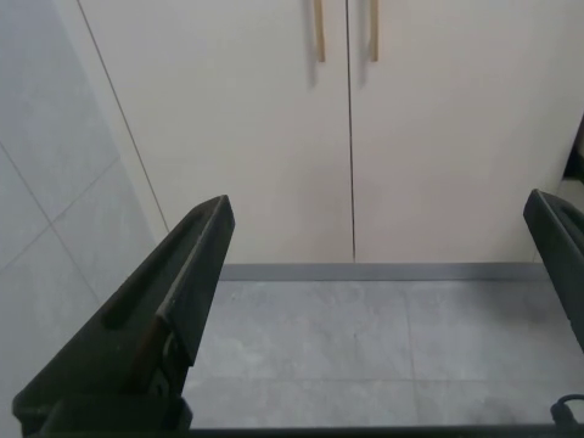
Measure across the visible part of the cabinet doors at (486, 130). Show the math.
Physical size ≈ 40.1 cm
Endpoints: (352, 130), (576, 130)
Size in pixels = 576 - 352 = 224 px
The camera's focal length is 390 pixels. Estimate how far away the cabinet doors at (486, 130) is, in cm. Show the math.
Depth = focal length * physical size / size in pixels = 390 * 40.1 / 224 = 69.8 cm
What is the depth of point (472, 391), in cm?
77.8
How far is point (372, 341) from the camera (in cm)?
88.1
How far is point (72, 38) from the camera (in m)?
0.615
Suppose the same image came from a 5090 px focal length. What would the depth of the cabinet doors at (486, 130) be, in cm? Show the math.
Depth = focal length * physical size / size in pixels = 5090 * 40.1 / 224 = 911.2 cm
